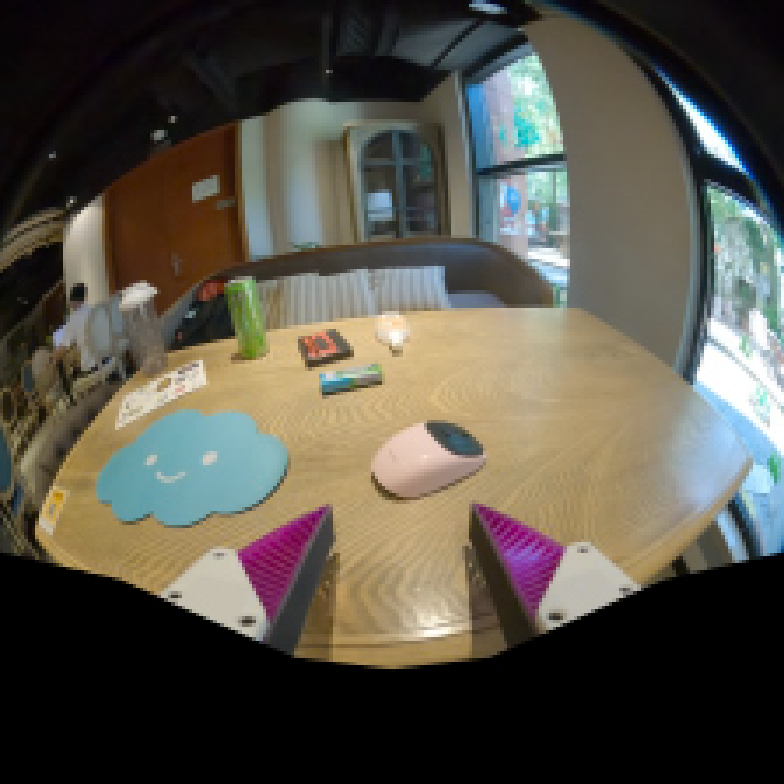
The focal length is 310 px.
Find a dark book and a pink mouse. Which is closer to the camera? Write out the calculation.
Dark book: pixel (316, 348), depth ≈ 50.8 cm
Pink mouse: pixel (421, 460), depth ≈ 25.2 cm
Depths: 25.2 < 50.8
Answer: pink mouse
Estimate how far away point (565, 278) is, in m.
1.45
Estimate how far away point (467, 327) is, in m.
0.58
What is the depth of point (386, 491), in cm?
26.1
